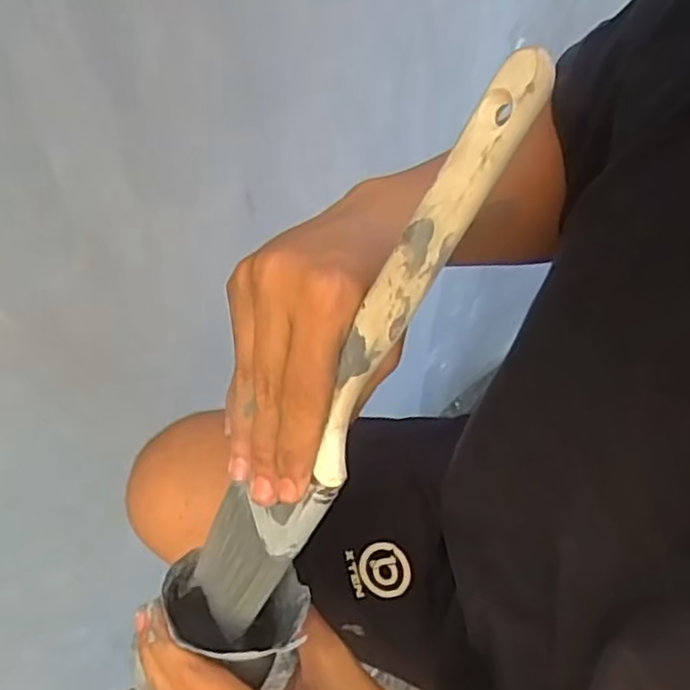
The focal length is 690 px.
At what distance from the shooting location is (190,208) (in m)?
0.805

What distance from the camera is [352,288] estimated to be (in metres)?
0.277

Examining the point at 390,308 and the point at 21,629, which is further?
the point at 21,629

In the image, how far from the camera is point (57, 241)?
676 mm

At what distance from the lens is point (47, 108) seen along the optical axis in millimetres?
580

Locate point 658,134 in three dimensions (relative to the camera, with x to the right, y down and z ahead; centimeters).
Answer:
(12.6, -8.4, 27.6)

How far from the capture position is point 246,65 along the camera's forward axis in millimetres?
727

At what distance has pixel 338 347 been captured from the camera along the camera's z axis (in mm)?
278

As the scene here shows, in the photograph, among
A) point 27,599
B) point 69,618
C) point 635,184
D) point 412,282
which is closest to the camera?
point 412,282

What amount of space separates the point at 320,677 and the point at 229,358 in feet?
2.362

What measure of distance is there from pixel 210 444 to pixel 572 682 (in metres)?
0.317

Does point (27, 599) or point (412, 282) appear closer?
point (412, 282)

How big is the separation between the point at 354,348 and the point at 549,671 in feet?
0.761

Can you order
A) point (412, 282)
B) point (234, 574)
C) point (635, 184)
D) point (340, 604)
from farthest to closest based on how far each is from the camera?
1. point (340, 604)
2. point (234, 574)
3. point (635, 184)
4. point (412, 282)

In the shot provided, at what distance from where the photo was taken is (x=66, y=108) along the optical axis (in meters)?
0.598

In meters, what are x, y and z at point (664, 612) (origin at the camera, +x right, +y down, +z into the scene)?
(0.129, 0.108, 0.278)

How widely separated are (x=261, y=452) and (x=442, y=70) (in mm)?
872

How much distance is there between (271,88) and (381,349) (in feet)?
1.916

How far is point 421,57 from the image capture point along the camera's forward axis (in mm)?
964

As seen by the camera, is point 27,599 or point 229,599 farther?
point 27,599

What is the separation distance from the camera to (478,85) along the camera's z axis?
109.1cm

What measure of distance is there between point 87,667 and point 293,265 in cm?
143.5

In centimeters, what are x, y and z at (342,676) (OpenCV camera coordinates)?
(-0.1, 15.7, 32.7)
